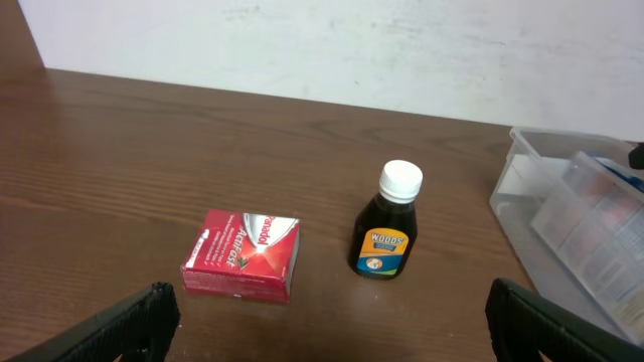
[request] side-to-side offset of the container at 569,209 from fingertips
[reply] 21.0 cm right
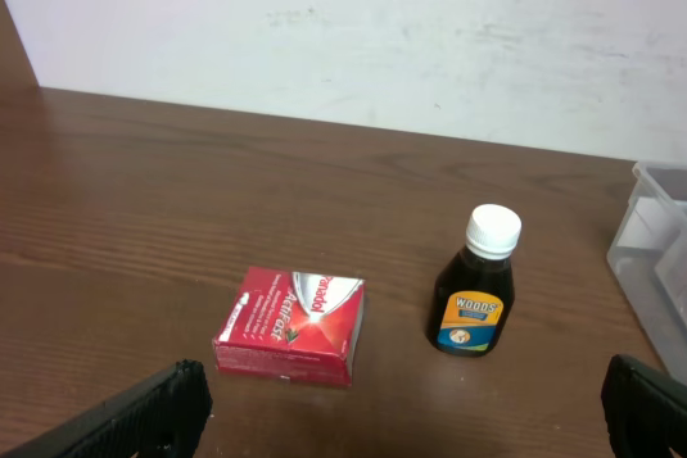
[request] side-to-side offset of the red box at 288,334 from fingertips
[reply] 6.7 cm left
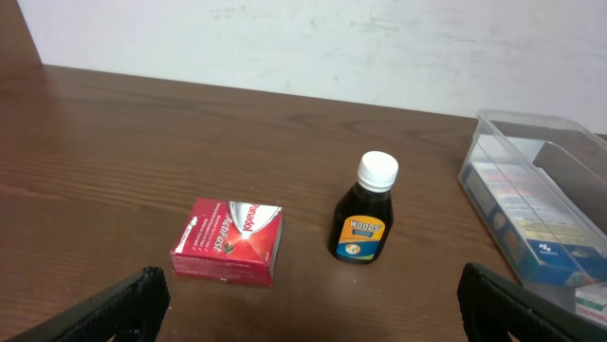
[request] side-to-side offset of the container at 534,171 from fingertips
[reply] 22.1 cm right
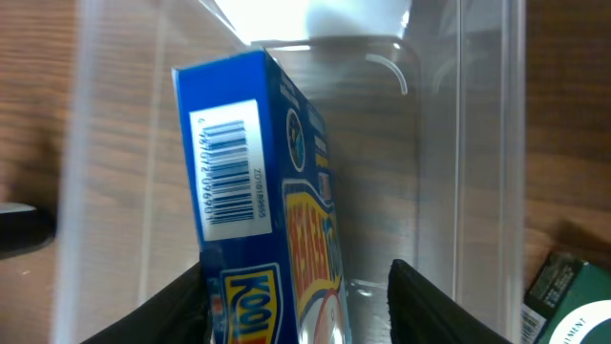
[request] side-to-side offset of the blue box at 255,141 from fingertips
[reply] 1.1 cm left
